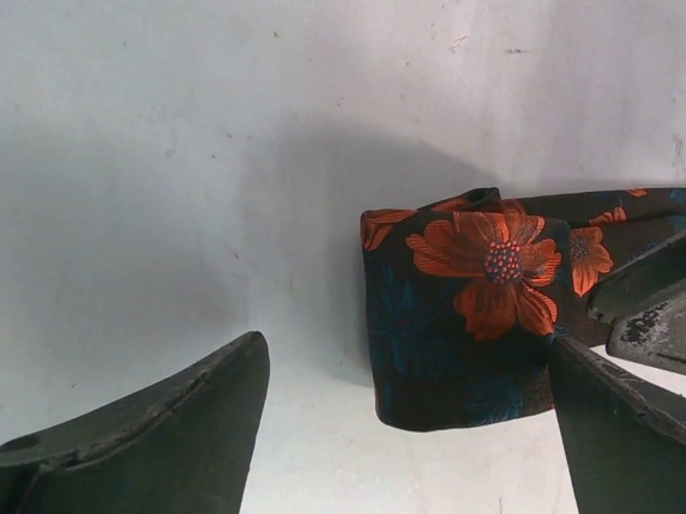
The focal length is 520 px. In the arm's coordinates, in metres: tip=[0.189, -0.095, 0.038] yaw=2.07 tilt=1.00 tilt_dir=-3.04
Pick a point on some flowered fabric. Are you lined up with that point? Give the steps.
Flowered fabric: pixel (485, 264)
Spot straight below the gripper: (404, 349)
Offset right in the image ≈ 0.017 m
Offset up in the image ≈ 0.024 m
Image right, in the arm's axes = (cos(yaw), sin(yaw)) = (cos(2.07), sin(2.07)) = (-0.479, 0.878)
Image up, in the arm's axes = (-sin(yaw), cos(yaw)) = (-0.878, -0.479)
Move = offset right · image right + offset up · image up = 0.017 · (-0.479, 0.878) + 0.024 · (-0.878, -0.479) = (-0.029, 0.003) m
Goal = tip + move = (0.189, -0.095) + (-0.029, 0.003) = (0.160, -0.092) m
Distance to move = √((-0.029)² + 0.003²) = 0.029 m
Lined up (within 0.02 m)? 0.029 ≥ 0.02, so no
